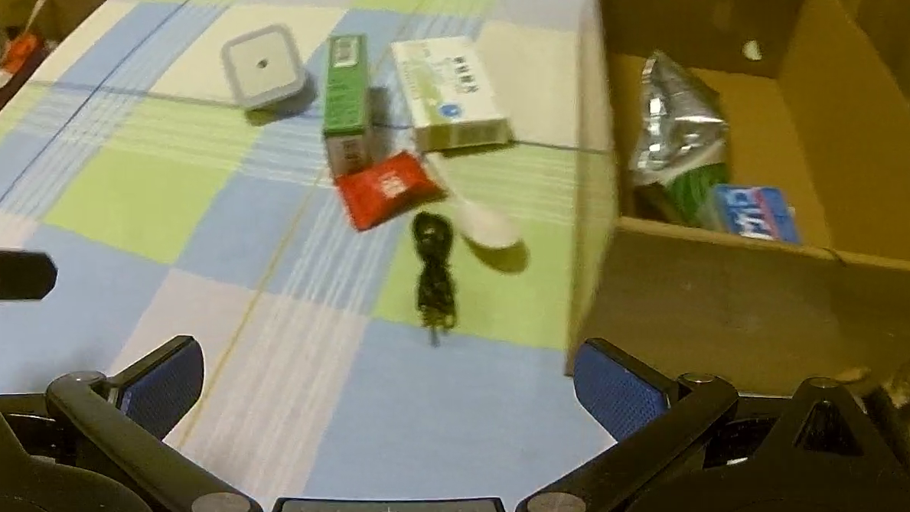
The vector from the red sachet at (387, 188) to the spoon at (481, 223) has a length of 6.8 cm.
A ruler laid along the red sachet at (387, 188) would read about 6.0 cm.
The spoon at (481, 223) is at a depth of 37.3 cm.
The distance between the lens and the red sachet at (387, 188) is 39.2 cm.
